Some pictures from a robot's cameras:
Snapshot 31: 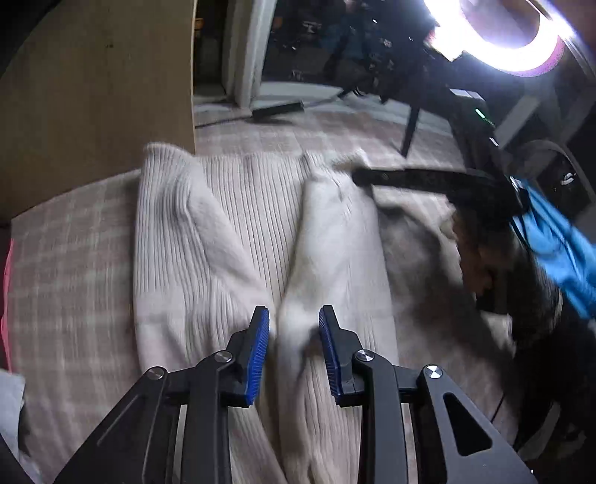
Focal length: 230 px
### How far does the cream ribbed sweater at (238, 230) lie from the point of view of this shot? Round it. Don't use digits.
nineteen centimetres

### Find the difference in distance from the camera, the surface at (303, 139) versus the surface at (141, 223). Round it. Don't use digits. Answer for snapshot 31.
eleven centimetres

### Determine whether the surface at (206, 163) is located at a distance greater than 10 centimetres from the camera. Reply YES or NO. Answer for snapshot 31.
YES

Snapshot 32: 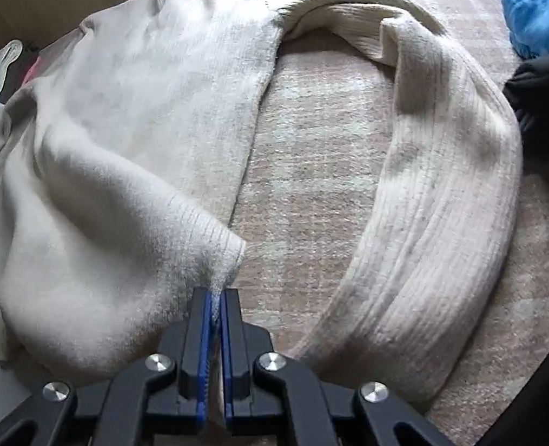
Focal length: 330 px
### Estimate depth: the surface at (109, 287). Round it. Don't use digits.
sixteen centimetres

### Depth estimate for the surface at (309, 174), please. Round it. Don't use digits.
nineteen centimetres

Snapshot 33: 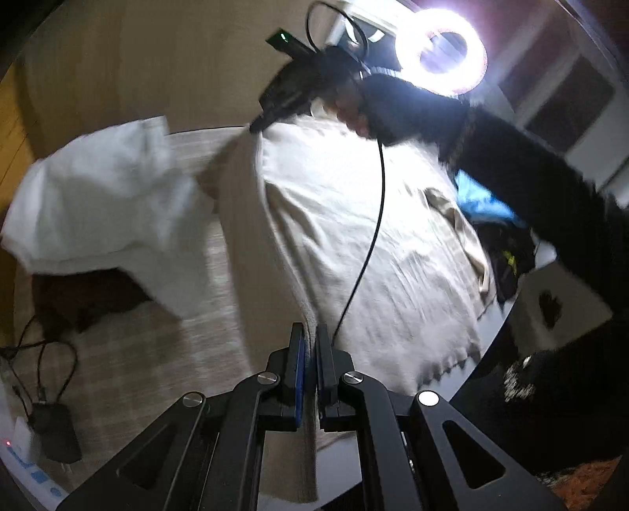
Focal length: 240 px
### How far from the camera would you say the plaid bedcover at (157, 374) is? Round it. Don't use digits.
eighteen centimetres

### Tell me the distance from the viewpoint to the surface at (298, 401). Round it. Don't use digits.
seven centimetres

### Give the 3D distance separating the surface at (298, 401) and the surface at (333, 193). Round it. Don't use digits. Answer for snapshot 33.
thirty-four centimetres

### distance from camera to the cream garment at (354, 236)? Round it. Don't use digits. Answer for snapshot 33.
thirty-four centimetres

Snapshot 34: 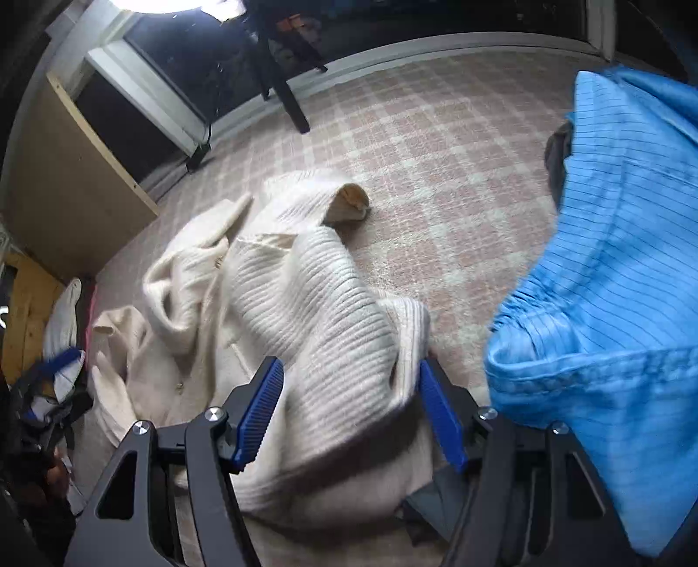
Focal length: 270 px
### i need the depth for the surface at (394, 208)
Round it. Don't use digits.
twenty-four centimetres

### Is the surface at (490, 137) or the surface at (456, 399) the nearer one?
the surface at (456, 399)

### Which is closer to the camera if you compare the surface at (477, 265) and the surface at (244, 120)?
the surface at (477, 265)

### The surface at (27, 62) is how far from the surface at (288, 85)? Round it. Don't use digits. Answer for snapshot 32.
fifty-five centimetres

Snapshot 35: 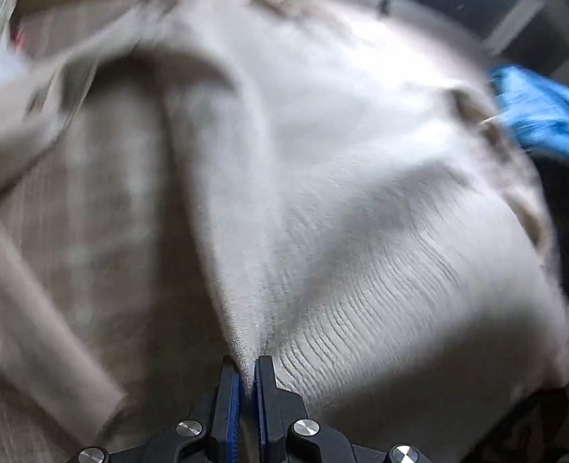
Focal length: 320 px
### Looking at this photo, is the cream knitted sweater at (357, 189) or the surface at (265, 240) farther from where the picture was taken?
the cream knitted sweater at (357, 189)

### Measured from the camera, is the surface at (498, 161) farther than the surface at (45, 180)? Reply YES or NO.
YES

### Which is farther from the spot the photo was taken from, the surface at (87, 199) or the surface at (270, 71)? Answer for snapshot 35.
the surface at (270, 71)

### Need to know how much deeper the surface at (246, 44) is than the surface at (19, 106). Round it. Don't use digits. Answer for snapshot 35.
ten centimetres

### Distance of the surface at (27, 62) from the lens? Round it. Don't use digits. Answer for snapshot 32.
forty-five centimetres

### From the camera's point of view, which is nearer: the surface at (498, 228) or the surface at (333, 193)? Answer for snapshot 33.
the surface at (333, 193)

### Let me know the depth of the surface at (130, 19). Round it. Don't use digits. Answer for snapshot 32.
thirty-six centimetres

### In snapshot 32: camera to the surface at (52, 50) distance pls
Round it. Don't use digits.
forty-seven centimetres

